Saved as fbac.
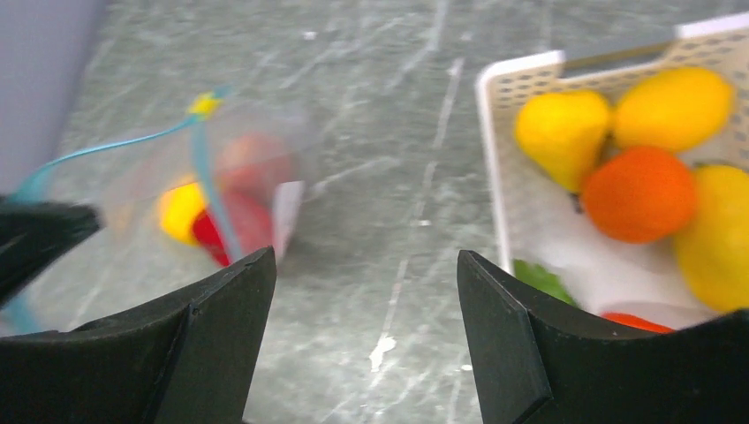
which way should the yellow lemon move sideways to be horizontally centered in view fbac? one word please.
left

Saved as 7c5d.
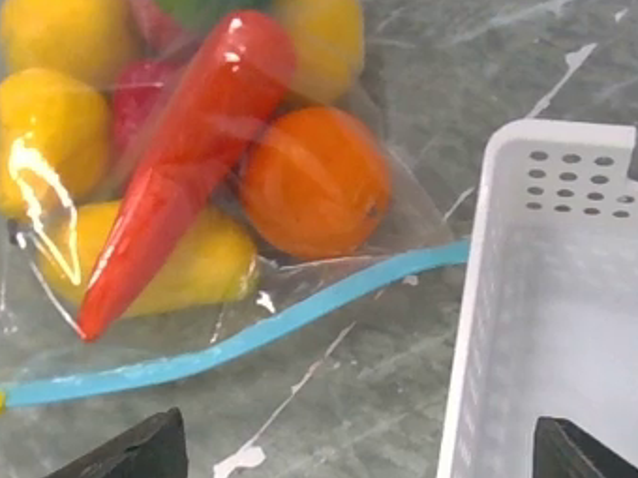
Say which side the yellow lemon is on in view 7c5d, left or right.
left

